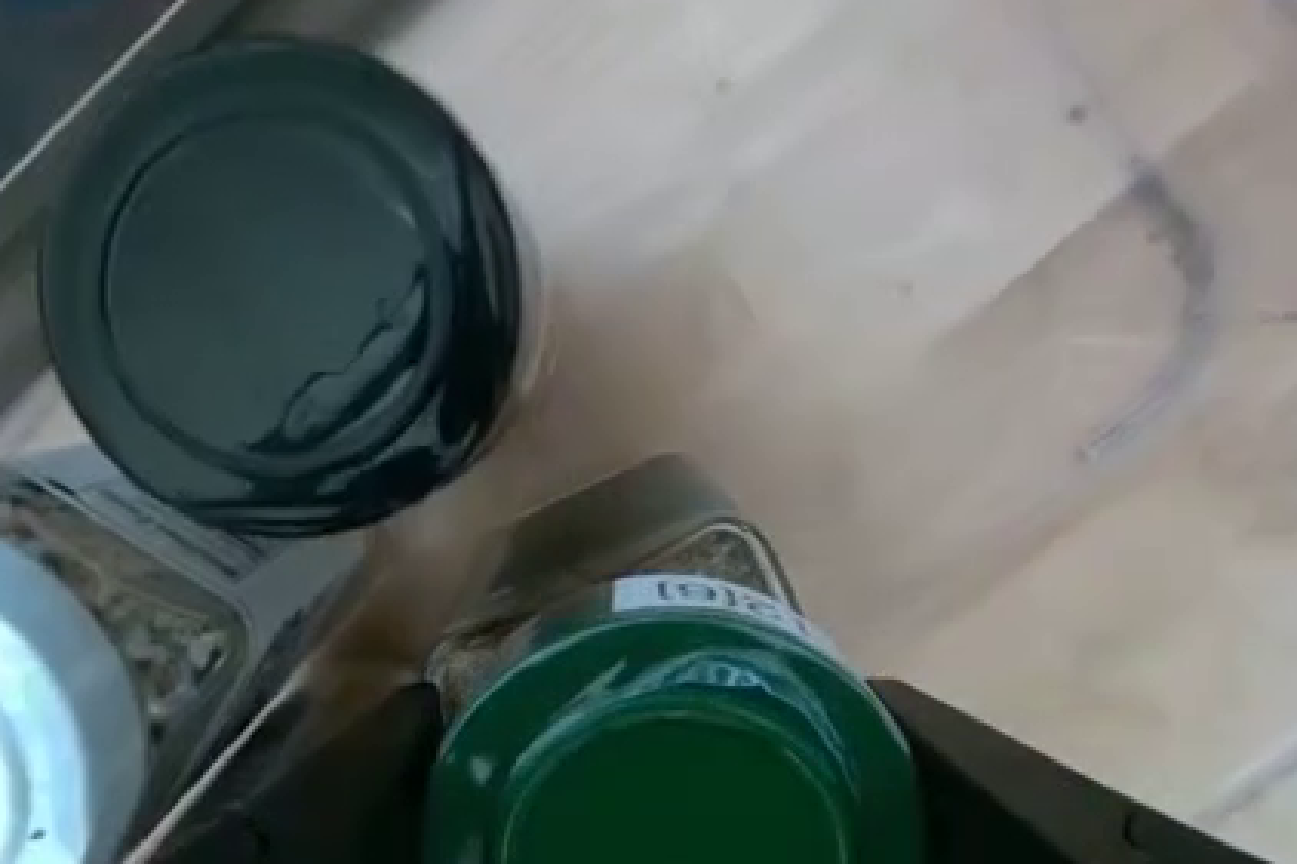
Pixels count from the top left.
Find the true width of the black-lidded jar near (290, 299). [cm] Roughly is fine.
~4 cm
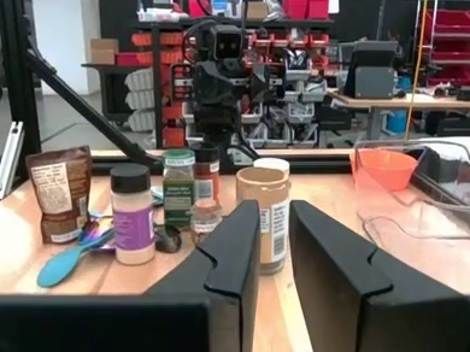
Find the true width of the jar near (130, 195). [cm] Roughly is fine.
~4 cm
